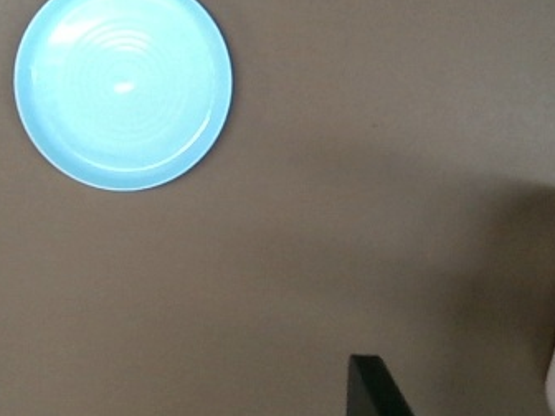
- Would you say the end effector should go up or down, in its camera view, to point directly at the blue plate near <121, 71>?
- up
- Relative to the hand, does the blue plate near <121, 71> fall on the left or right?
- left
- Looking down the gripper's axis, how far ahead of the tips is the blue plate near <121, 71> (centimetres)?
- 40.2 centimetres
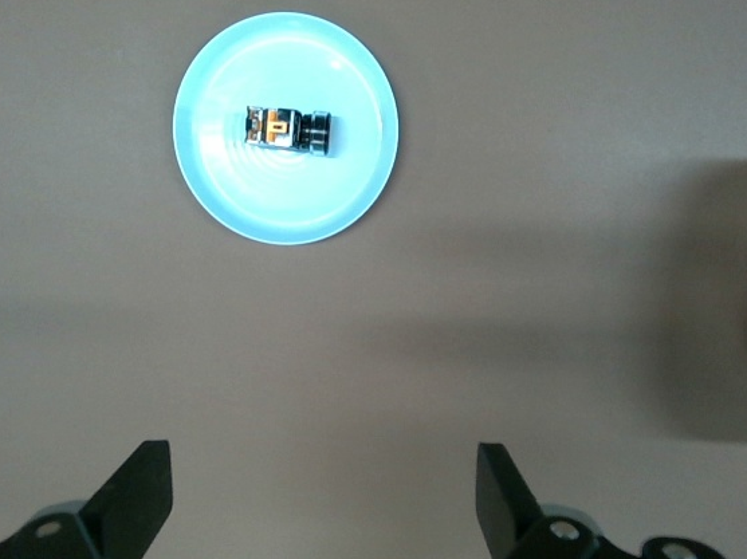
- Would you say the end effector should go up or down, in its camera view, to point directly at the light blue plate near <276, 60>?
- up
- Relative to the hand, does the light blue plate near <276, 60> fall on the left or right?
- left
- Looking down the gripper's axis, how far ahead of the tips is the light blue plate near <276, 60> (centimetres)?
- 28.3 centimetres
